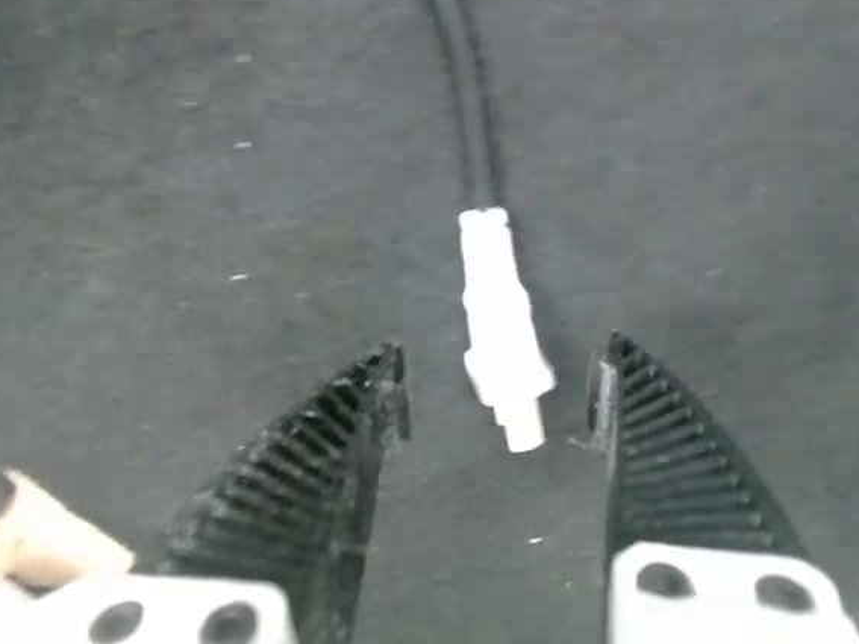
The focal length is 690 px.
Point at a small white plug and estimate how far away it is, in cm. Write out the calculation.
Pixel: (511, 375)
Opposite edges: (470, 338), (532, 320)
Span in pixels = sqrt((532 - 470)**2 + (338 - 320)**2) = 65 px
Physical span ~ 1.5 cm
Distance from the camera = focal length * physical span / span in pixels = 690 * 1.5 / 65 = 15.9 cm
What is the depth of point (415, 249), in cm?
15.0
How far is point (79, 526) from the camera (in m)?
0.185
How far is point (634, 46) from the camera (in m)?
0.133
